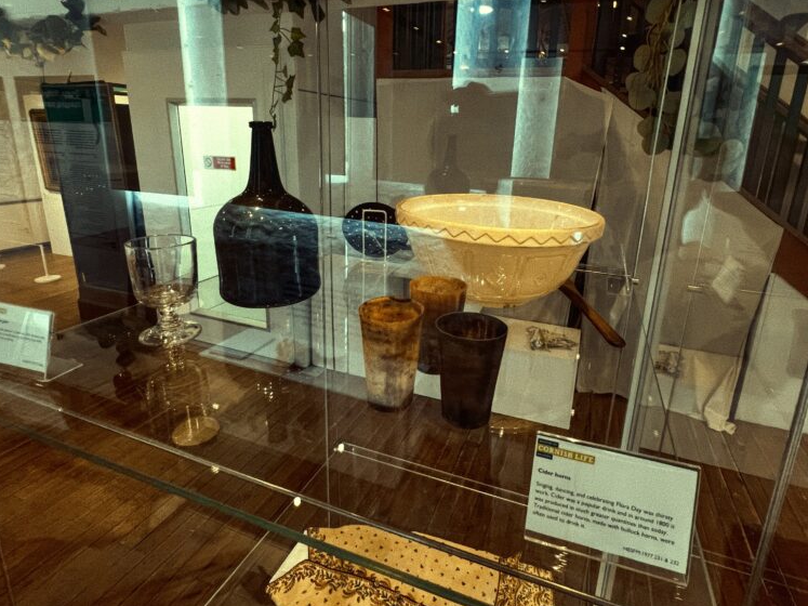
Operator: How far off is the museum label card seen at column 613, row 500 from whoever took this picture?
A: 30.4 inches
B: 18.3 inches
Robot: B
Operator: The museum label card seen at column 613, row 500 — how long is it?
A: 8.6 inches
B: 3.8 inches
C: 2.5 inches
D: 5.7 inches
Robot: D
